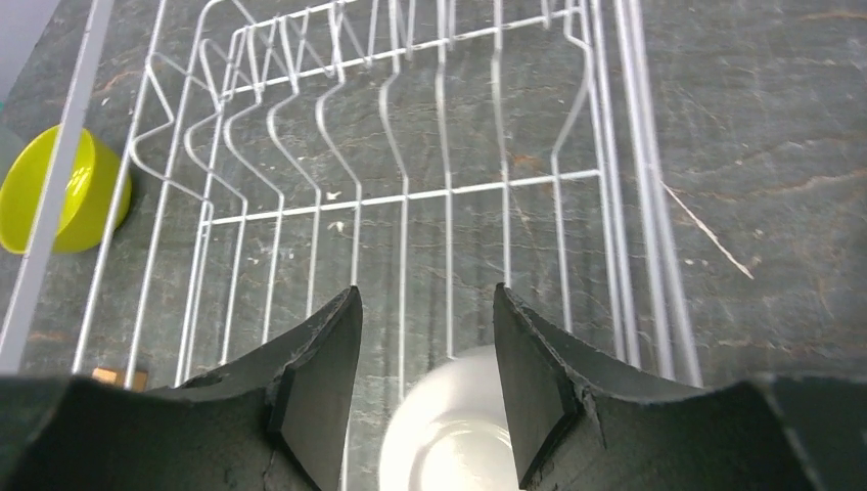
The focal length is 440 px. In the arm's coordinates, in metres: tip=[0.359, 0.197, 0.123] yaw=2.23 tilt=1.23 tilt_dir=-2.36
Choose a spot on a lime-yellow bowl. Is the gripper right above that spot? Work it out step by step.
Lime-yellow bowl: pixel (88, 186)
Where the gripper would land: (494, 336)
Error right in the picture: about -0.300 m
Error up in the picture: about 0.120 m
Picture right, in the arm's axes = (cos(yaw), sin(yaw)) = (cos(2.23), sin(2.23)) = (-0.612, 0.790)
Picture up, in the arm's axes = (-sin(yaw), cos(yaw)) = (-0.790, -0.612)
Move = error right * picture right + error up * picture up = -0.300 * (-0.612, 0.790) + 0.120 * (-0.790, -0.612) = (0.089, -0.310) m
Goal = tip + move = (0.359, 0.197) + (0.089, -0.310) = (0.448, -0.113) m
Length of the move = sqrt(0.089^2 + (-0.310)^2) = 0.323 m
Lined up (within 0.02 m)? 0.323 >= 0.02, so no
